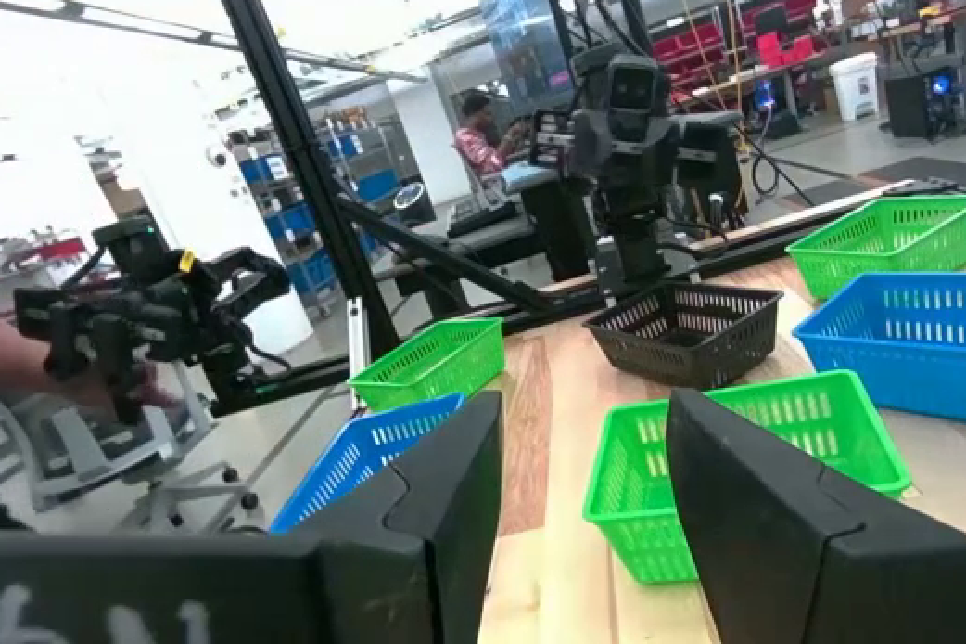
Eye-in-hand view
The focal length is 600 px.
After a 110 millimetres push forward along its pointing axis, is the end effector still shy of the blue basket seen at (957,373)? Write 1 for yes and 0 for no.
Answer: 1
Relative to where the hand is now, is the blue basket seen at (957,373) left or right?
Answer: Right.
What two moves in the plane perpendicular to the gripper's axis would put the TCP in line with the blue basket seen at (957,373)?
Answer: 241 millimetres right, then 100 millimetres down.
